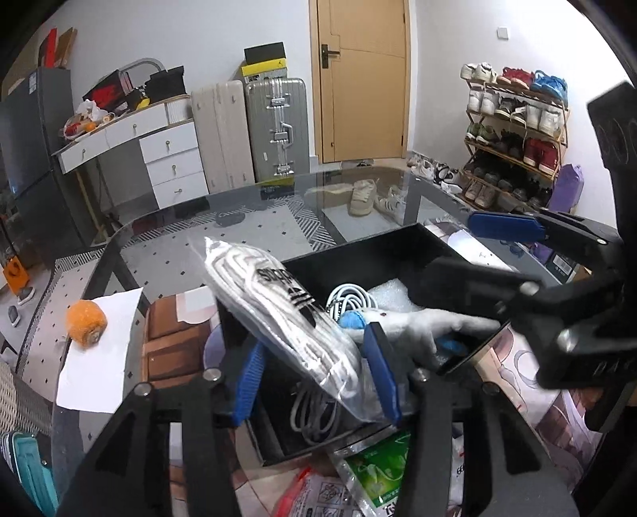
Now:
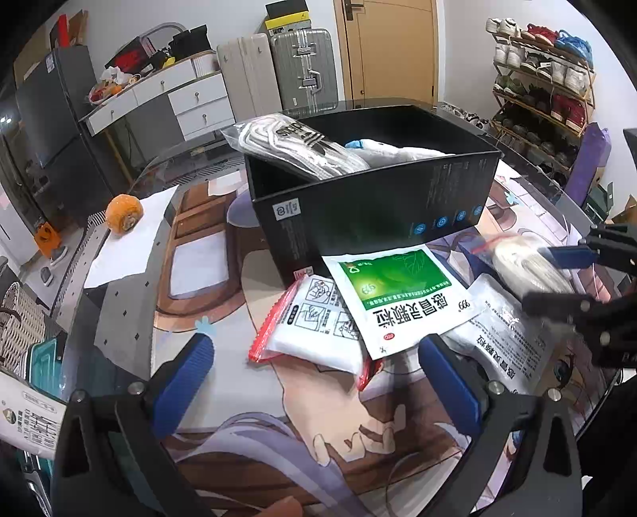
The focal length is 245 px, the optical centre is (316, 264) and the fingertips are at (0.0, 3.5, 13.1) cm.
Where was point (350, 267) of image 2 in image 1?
[357, 465]
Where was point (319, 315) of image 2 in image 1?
[334, 515]
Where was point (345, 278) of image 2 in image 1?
[354, 477]
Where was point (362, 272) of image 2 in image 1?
[370, 467]
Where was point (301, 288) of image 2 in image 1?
[311, 489]
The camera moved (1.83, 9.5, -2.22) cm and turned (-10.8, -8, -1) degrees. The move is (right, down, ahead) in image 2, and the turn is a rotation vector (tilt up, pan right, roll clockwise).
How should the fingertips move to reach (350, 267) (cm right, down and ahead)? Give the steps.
In image 1: (357, 465)
Lens distortion: too large to triangulate
Depth by eye ~ 14.4 cm
Right of the camera = (x - centre x) * depth / focal length = (350 - 316) * 14.4 / 245 = 2.0 cm
Down from the camera = (y - centre y) * depth / focal length = (267 - 264) * 14.4 / 245 = 0.2 cm
From the fingertips = (right, down, depth) - fingertips = (2.0, 0.2, 14.4) - (0.0, 3.5, 13.1) = (2.0, -3.3, 1.3) cm
Would the fingertips close on that exact spot? no
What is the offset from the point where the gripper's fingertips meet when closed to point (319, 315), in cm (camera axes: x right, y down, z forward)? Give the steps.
In image 1: (334, 515)
Lens distortion: too large to triangulate
Depth by eye ~ 12.5 cm
Right of the camera = (x - centre x) * depth / focal length = (319 - 316) * 12.5 / 245 = 0.2 cm
Down from the camera = (y - centre y) * depth / focal length = (315 - 264) * 12.5 / 245 = 2.6 cm
From the fingertips = (right, down, depth) - fingertips = (0.2, 2.6, 12.5) - (0.0, 3.5, 13.1) = (0.2, -0.9, -0.6) cm
Would the fingertips close on that exact spot? yes
